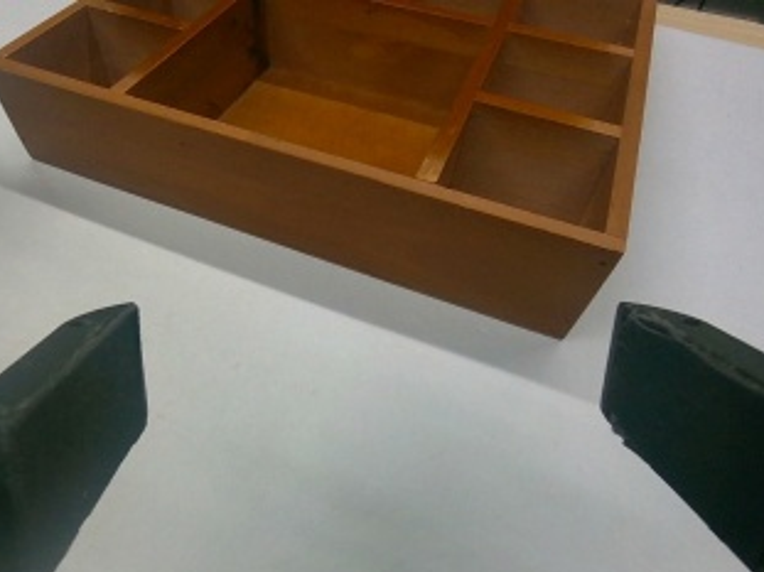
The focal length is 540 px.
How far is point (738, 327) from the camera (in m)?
0.207
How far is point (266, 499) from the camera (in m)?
0.165
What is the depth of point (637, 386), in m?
0.085
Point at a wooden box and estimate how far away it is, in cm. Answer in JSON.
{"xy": [401, 133], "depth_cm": 27.5}
